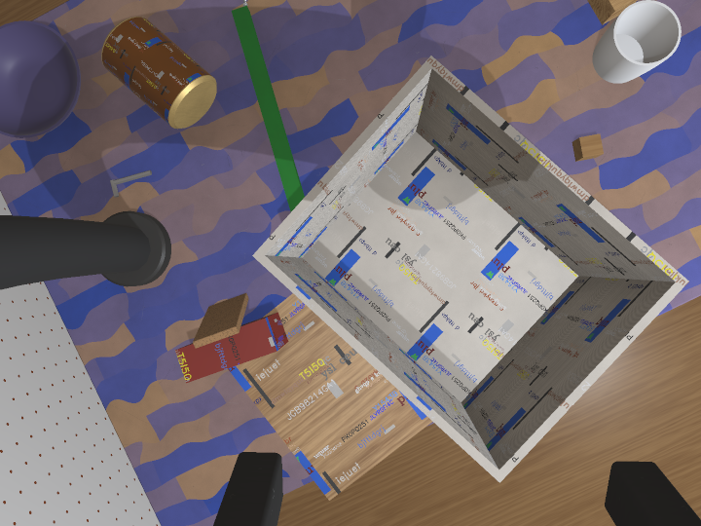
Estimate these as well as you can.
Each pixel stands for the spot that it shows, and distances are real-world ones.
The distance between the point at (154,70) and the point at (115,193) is 16.1 cm.
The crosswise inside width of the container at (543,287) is 19.9 cm.
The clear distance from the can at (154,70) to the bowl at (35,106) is 3.4 cm.
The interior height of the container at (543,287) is 20.0 cm.
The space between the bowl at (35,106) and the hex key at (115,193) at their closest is 8.2 cm.
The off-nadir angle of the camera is 3°.
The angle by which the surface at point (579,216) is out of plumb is 0°.
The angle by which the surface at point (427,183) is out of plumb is 90°.
